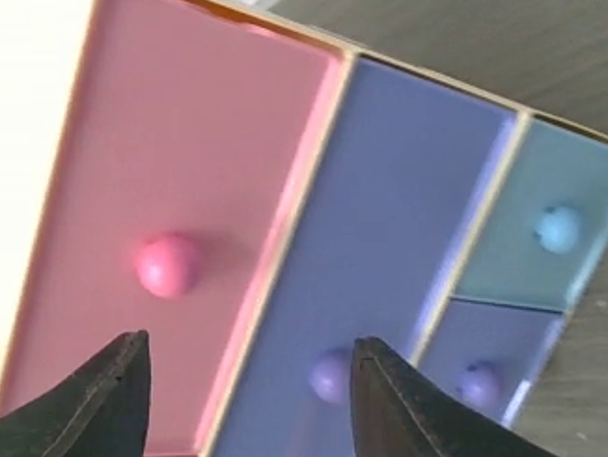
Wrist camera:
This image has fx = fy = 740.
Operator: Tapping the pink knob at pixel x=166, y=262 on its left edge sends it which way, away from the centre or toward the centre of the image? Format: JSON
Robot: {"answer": "toward the centre"}
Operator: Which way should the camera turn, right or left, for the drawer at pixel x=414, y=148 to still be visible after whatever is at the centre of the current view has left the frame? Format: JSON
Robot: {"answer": "right"}
